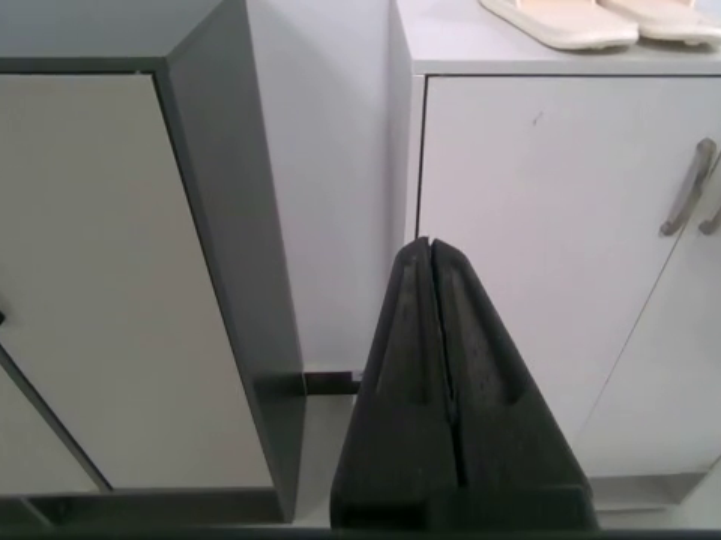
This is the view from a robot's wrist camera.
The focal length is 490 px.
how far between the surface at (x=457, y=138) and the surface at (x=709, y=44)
15.3 cm
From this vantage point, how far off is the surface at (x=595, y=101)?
27.1 cm
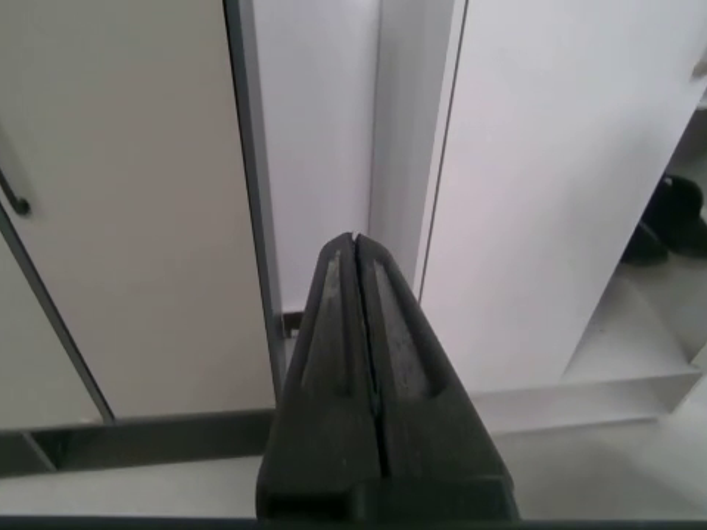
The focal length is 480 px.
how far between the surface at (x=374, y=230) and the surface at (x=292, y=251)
13.6 cm
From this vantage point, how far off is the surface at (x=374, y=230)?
64.3 cm
